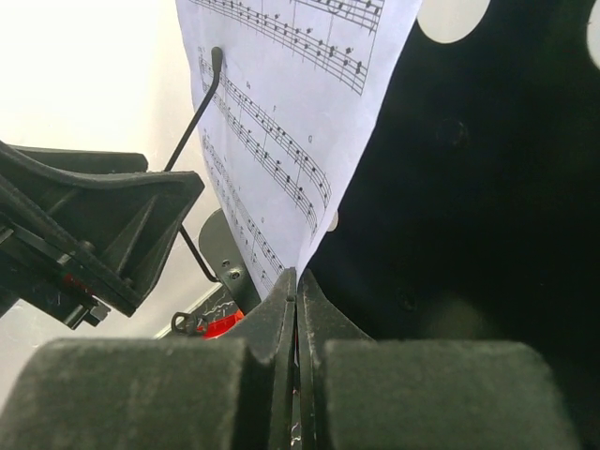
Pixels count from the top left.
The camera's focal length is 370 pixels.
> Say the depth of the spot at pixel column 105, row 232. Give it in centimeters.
16.8 centimeters
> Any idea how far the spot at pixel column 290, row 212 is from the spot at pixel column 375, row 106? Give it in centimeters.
6.4 centimeters
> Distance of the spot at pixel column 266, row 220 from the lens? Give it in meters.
0.164 meters
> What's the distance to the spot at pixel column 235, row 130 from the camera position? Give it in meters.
0.175 meters
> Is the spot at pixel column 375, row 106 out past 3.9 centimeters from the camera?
yes
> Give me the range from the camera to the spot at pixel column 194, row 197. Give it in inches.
8.3 inches
